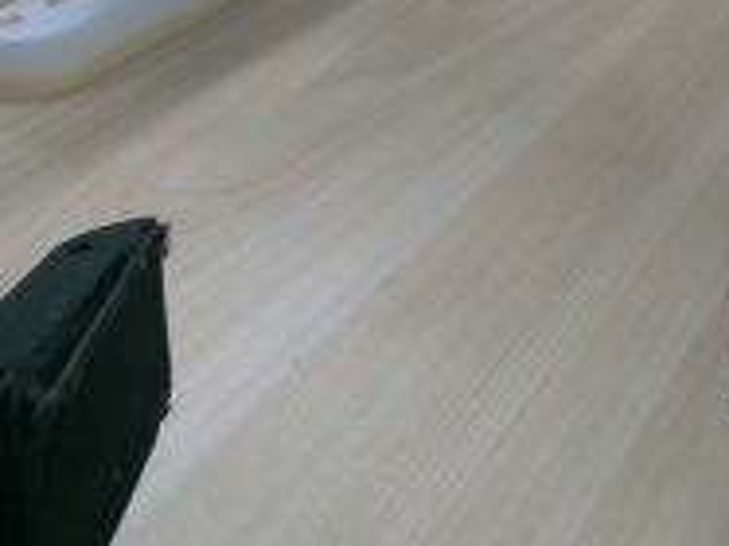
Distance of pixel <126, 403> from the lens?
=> 8.4 cm.
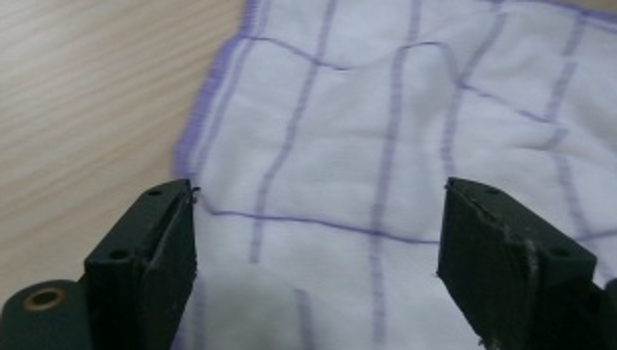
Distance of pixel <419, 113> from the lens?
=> 19.8 cm.
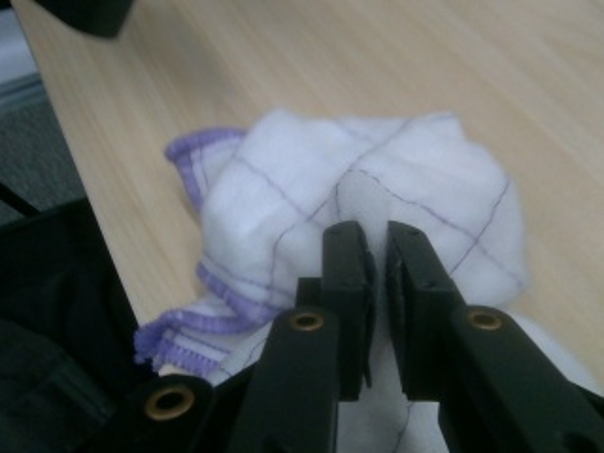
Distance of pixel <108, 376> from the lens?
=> 28.5 cm.
